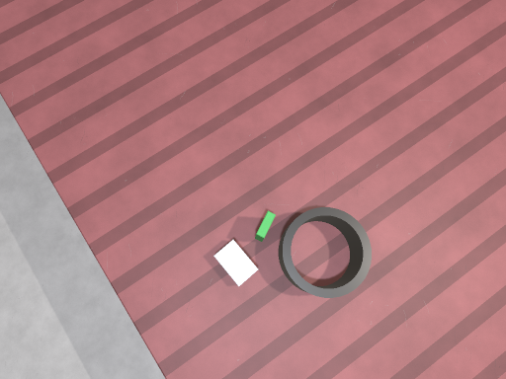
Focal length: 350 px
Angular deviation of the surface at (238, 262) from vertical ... 90 degrees
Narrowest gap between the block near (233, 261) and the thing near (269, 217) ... 2.1 cm
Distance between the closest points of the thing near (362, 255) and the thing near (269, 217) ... 1.8 cm
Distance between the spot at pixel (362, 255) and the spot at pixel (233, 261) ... 13.8 cm
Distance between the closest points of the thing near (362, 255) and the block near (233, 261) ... 2.6 cm
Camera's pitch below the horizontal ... 77 degrees
